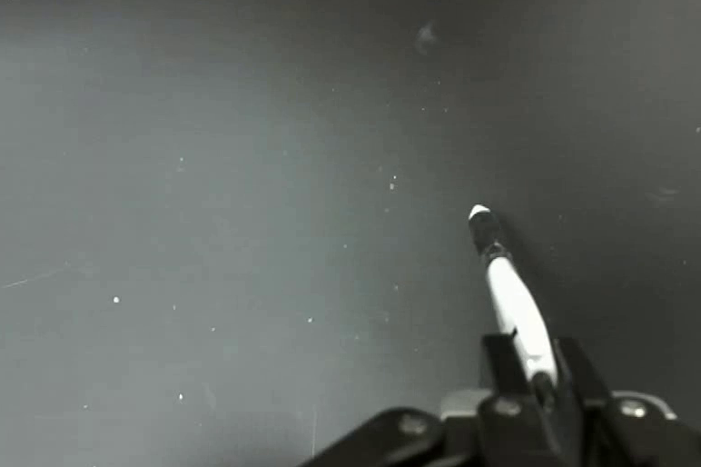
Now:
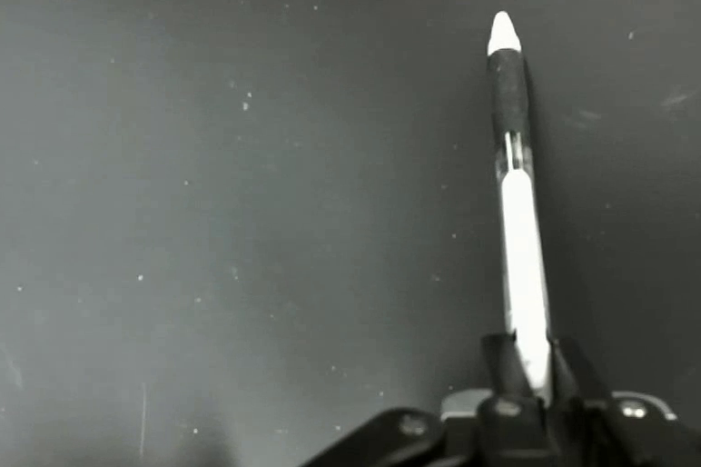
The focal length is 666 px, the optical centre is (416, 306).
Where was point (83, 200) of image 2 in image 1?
[263, 260]
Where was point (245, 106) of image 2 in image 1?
[391, 186]
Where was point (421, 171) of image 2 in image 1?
[533, 236]
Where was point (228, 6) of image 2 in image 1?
[377, 111]
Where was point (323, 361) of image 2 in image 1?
[457, 385]
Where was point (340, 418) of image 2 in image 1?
hidden
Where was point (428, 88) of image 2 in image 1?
[536, 172]
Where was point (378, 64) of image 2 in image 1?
[496, 154]
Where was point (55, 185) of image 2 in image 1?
[241, 249]
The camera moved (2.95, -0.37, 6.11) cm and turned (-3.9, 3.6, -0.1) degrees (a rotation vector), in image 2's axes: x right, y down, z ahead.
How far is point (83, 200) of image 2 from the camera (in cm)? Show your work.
In image 1: (263, 260)
Lens distortion: small
Corrected for the turn = (263, 260) rotated by (3.9, -3.6, 0.1) degrees = (217, 213)
Parallax in x = 217 - 83 = 134 px
Pixels from centre = 217 - 416 = -199 px
Depth = (focal length * move right - pixels from centre * move ahead) / parallax = (666 * 2.95 - (-199) * 6.11) / 134 = (1964.7 - (-1215.89)) / 134 = 3180.59 / 134 = 23.7 cm
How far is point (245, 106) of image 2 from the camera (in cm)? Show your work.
In image 1: (391, 186)
Lens distortion: small
Corrected for the turn = (391, 186) rotated by (3.9, -3.6, 0.1) degrees = (348, 138)
Parallax in x = 348 - 245 = 103 px
Pixels from centre = 348 - 416 = -68 px
Depth = (focal length * move right - pixels from centre * move ahead) / parallax = (666 * 2.95 - (-68) * 6.11) / 103 = (1964.7 - (-415.48)) / 103 = 2380.18 / 103 = 23.1 cm
